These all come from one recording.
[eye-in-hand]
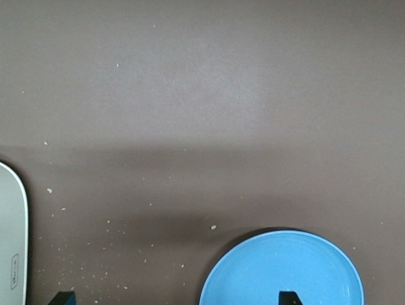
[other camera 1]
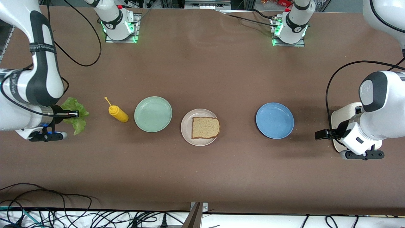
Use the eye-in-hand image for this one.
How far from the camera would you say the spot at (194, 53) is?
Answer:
15.2 in.
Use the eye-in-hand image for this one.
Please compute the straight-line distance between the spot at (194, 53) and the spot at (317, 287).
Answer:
12.5 in.
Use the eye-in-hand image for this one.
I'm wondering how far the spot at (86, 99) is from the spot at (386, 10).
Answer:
13.8 in.
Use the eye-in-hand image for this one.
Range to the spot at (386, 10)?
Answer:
15.3 in.
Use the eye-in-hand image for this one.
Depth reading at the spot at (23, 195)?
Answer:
14.7 in.
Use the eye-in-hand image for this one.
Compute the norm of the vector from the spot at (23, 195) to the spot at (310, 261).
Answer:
13.5 in.
